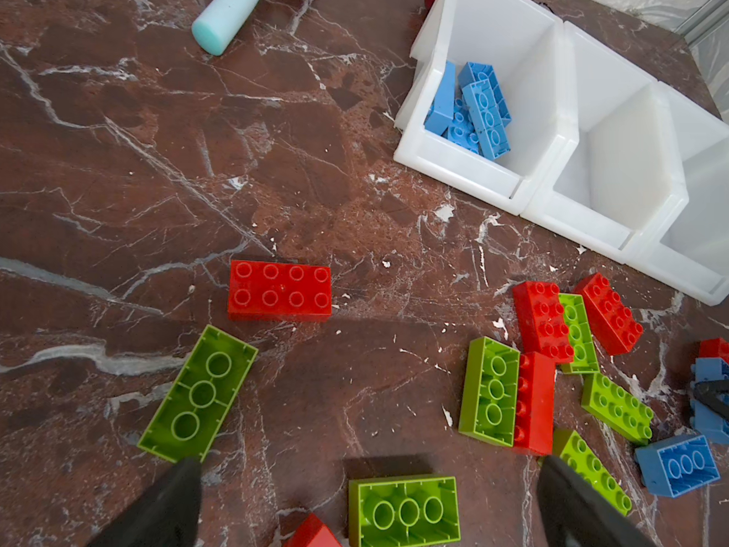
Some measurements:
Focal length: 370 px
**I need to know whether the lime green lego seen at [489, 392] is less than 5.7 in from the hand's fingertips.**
no

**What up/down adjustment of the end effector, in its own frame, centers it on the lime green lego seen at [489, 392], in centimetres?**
10 down

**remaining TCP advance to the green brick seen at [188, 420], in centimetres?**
8

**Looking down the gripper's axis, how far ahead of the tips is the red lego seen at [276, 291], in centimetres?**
14

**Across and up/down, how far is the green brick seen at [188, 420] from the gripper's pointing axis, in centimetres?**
9 to the left, 7 down

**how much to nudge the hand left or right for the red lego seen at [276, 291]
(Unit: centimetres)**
5 to the left

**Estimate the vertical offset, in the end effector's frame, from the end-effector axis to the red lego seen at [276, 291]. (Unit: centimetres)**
3 down

